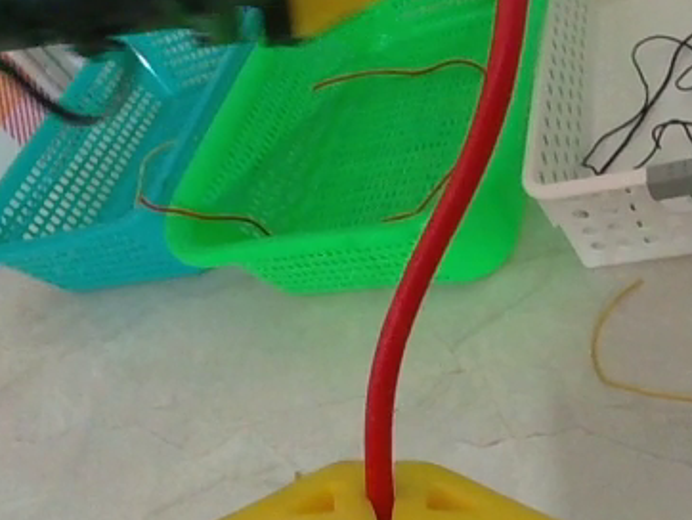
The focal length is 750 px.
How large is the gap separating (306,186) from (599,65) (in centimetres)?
25.0

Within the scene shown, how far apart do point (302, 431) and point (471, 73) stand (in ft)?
1.068

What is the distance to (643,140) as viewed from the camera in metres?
0.479

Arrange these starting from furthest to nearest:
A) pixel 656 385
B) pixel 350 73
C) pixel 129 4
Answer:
1. pixel 350 73
2. pixel 656 385
3. pixel 129 4

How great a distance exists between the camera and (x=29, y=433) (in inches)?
25.09

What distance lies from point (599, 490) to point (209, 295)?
362mm

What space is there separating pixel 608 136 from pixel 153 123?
55.3cm

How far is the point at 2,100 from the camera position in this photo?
968mm

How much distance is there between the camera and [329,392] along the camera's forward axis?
0.491 meters

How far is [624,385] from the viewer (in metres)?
0.389

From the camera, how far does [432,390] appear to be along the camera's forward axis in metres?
0.450

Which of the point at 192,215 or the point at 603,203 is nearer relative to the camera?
the point at 603,203

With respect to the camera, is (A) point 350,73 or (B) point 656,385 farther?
(A) point 350,73

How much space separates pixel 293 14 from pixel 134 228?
0.957 feet

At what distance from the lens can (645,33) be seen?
0.541 m

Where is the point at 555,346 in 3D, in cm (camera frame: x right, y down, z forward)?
(11.9, 4.9, 42.4)

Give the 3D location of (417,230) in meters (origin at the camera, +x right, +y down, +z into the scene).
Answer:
(0.038, -0.016, 0.399)

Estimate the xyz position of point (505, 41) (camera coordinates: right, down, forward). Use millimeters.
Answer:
(15, -21, 71)

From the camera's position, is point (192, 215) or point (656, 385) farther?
point (192, 215)

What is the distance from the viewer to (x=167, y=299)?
65.4 centimetres

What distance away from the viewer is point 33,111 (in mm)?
1004

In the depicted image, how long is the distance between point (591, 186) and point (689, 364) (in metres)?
0.104

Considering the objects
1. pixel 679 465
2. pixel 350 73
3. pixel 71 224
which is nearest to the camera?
pixel 679 465
